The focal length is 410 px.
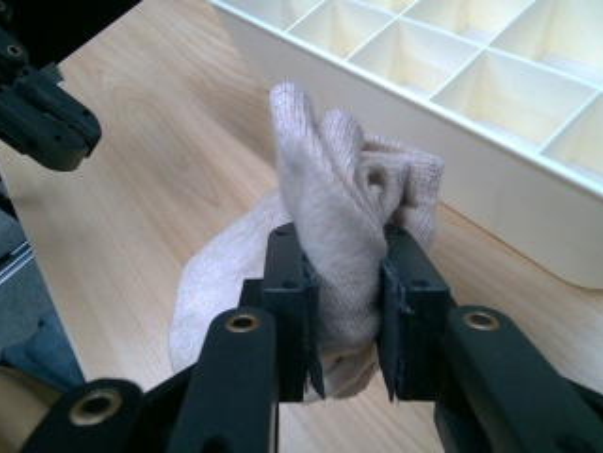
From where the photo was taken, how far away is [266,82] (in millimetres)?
291

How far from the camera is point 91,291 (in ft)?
0.88

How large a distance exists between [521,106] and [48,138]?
0.23m

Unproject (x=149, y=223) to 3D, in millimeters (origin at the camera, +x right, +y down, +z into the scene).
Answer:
(-104, -2, 282)

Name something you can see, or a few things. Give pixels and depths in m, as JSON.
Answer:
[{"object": "bundled beige sock", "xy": [336, 178], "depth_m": 0.081}, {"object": "white compartment tray", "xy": [505, 199], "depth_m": 0.167}]

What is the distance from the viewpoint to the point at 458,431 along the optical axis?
6.5 cm

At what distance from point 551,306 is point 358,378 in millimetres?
135

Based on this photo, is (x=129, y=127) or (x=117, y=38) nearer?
(x=129, y=127)

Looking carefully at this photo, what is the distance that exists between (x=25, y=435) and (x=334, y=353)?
25.0cm

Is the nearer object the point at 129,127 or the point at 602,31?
the point at 602,31

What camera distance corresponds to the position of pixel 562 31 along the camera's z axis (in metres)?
0.23

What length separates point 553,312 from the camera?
7.17 inches

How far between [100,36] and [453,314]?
1.640ft

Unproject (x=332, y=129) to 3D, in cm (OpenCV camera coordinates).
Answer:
(0.7, -2.1, 8.7)

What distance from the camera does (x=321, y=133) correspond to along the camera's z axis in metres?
0.09

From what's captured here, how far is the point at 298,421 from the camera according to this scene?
0.623ft

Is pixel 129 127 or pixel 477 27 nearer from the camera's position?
pixel 477 27

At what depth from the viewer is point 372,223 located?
82 mm
